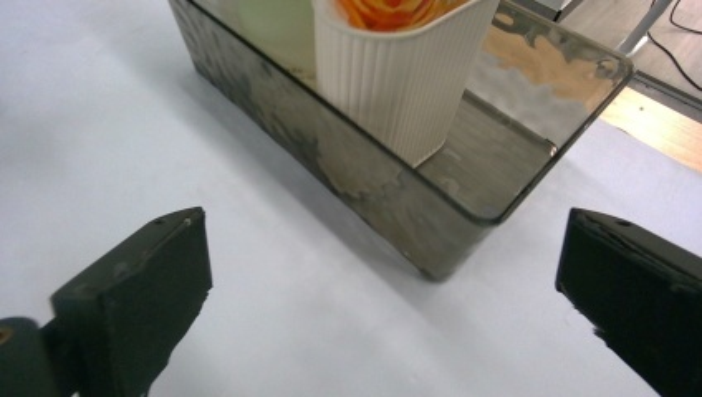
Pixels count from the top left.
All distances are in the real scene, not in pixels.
[request] Checking: how far is pixel [326, 146] from pixel [111, 232]?
[reply] ~5.6 in.
[request] Can you tell me whether the tray located at [389, 205] or the ribbed cream bottle located at [398, 75] is closer to the camera?
[reply] The ribbed cream bottle.
[request] how far away is pixel [287, 348] from the camera in this shot
[reply] ~7.3 in.
[request] distance pixel [287, 348] and the ribbed cream bottle located at [398, 75]
[reply] ~5.7 in.
